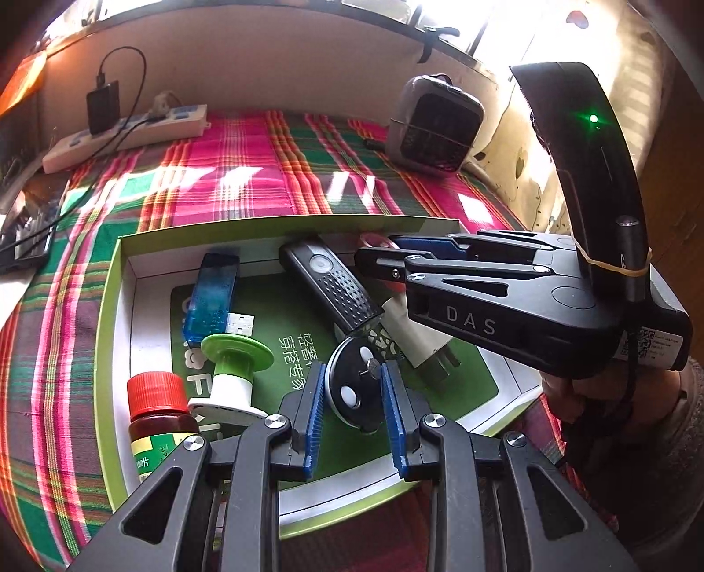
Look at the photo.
<question>From where this photo was taken, how far away is pixel (145, 170) (meters)?</question>
<answer>0.190 m</answer>
<question>From where this photo was taken, how far away is pixel (252, 299) (meters)?</question>
<answer>0.148 m</answer>
<question>From where this photo was taken, how far away is pixel (203, 320) (meters)?</question>
<answer>0.117 m</answer>
<question>From where this photo was taken, how far away is pixel (487, 371) (meters)?</question>
<answer>0.168 m</answer>
